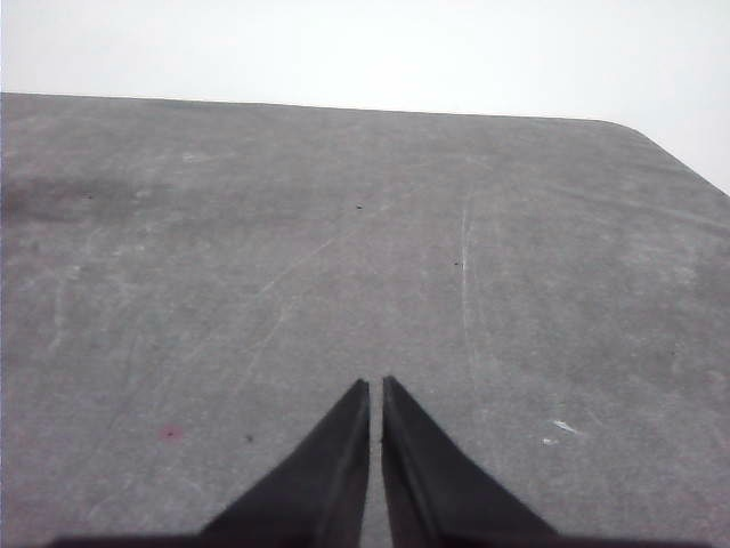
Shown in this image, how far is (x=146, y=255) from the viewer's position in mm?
369

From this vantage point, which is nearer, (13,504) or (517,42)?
(13,504)

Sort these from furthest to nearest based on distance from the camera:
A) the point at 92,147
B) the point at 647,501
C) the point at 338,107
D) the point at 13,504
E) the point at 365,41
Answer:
the point at 338,107 > the point at 365,41 > the point at 92,147 > the point at 647,501 > the point at 13,504

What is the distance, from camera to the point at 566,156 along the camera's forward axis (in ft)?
1.947

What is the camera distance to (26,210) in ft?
1.352

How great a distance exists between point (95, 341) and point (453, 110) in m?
0.548

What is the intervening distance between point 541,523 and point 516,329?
26.5 cm

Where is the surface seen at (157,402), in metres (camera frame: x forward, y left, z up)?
(0.260, 0.109, -0.065)

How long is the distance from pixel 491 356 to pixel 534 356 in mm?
26

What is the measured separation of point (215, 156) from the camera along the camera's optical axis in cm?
52.7

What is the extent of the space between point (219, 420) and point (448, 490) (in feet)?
0.657

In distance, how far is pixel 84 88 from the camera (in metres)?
0.667

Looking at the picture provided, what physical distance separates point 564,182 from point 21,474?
497 mm

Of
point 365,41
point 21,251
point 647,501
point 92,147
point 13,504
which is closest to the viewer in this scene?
point 13,504

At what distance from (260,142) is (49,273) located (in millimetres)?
283

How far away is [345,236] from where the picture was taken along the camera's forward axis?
1.343 feet

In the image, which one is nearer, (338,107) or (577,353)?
(577,353)

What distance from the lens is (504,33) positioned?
2.117ft

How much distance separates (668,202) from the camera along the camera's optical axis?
1.657 ft

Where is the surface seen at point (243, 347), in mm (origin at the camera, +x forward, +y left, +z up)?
(297, 76, -43)

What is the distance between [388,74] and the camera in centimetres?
67.1

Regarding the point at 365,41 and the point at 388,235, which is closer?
the point at 388,235

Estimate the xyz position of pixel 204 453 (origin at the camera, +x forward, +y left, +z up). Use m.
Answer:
(0.237, 0.078, -0.083)
